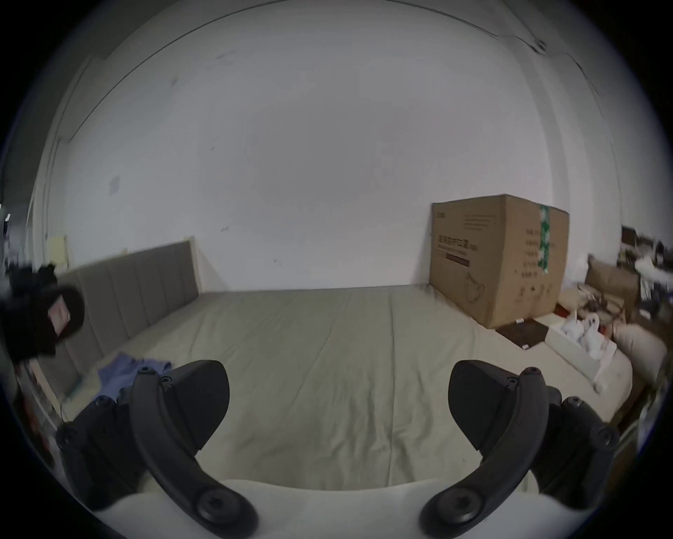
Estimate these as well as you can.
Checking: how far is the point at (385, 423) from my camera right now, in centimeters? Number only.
31.3
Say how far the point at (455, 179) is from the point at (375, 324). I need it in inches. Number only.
39.5
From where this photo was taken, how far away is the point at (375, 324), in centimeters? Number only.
72.0
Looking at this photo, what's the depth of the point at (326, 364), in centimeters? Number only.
51.3
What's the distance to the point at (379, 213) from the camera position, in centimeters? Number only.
108.5
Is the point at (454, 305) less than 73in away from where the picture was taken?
yep
